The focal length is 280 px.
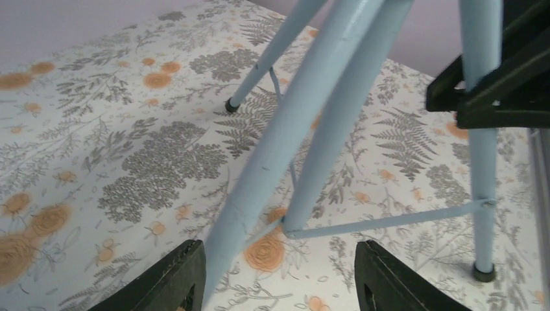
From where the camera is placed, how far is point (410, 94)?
511mm

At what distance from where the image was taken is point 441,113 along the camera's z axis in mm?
484

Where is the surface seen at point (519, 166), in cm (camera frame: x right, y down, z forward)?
(36.9, 1.8, 42.0)

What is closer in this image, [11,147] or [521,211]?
[11,147]

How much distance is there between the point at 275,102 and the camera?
432 millimetres

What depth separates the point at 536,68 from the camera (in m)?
0.12

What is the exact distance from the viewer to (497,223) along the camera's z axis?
0.34 m

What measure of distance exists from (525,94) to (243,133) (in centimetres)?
29.0

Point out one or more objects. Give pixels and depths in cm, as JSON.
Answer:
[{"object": "sloping stand leg", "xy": [259, 182], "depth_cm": 9.6}]

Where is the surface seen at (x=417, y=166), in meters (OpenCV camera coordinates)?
(0.195, 0.016, 0.387)

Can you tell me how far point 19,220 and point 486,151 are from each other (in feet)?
1.23

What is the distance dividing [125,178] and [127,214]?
4.6 cm

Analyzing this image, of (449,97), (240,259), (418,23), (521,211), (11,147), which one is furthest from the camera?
(418,23)

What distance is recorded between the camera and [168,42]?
50.0 cm

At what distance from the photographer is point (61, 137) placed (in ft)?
1.07

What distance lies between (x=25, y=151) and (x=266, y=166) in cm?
34.4

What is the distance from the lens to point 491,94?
121 mm

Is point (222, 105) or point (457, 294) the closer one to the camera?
point (457, 294)
